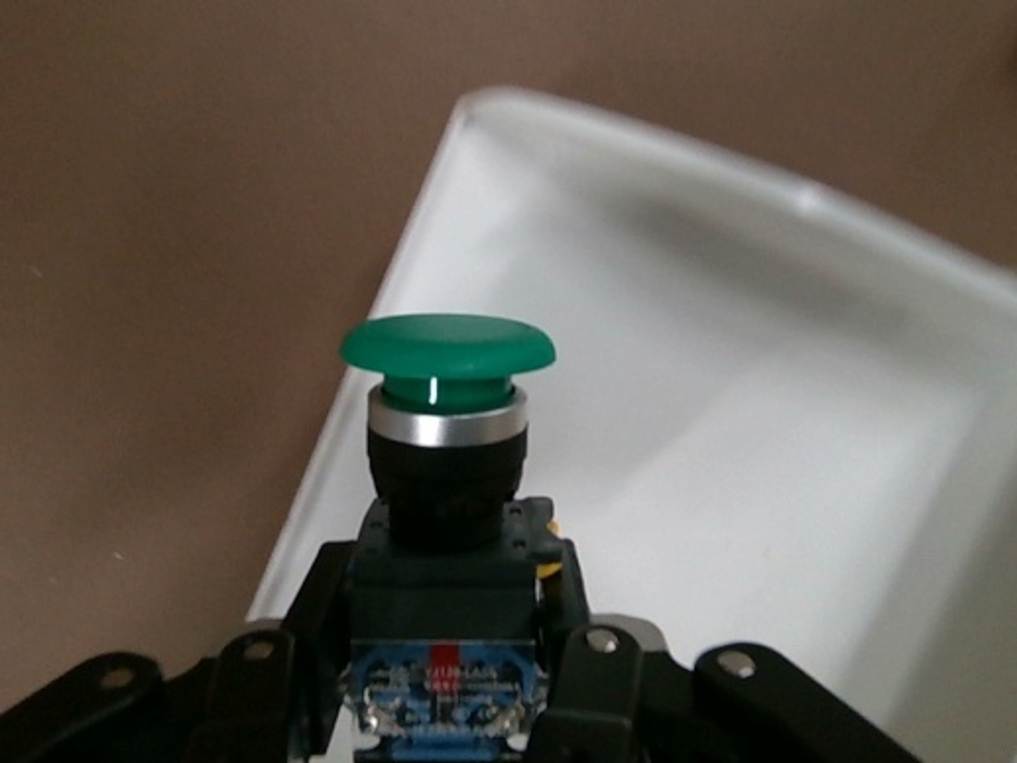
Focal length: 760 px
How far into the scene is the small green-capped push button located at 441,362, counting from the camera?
12.8 centimetres.
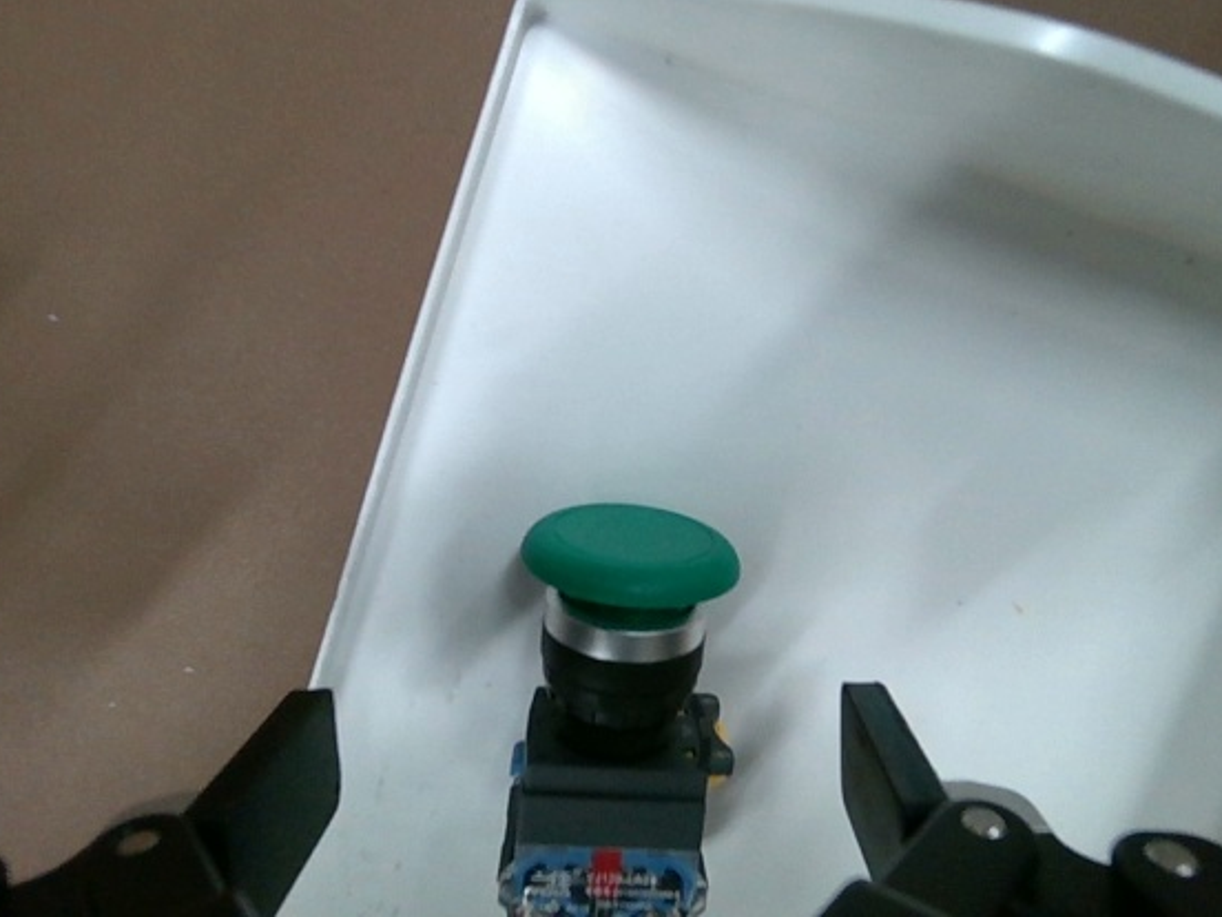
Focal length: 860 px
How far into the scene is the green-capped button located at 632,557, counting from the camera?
18.6 centimetres.
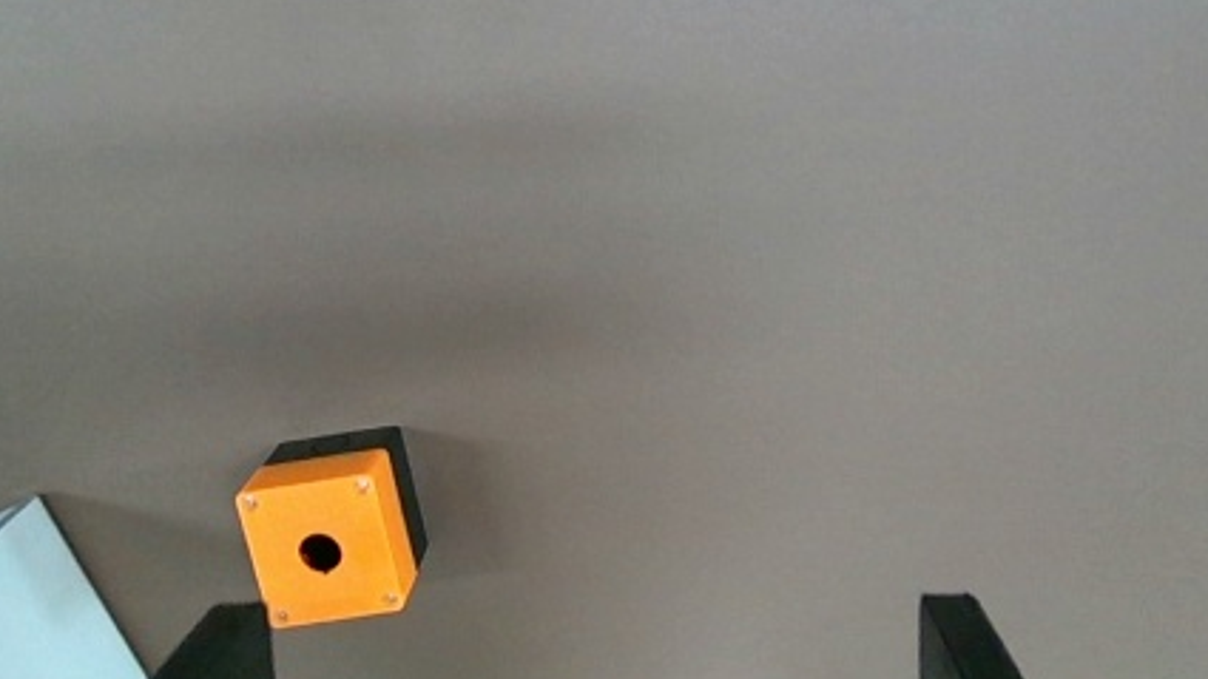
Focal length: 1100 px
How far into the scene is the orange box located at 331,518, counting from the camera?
55.4 centimetres.
